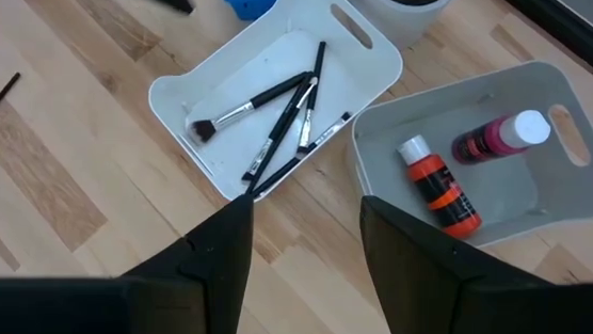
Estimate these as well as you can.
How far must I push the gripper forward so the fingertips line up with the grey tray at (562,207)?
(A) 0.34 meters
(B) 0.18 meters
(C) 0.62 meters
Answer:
B
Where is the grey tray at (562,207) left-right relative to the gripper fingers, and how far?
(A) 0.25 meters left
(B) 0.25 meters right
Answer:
B
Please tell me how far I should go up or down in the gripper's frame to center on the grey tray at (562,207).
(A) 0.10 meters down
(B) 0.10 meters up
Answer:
A
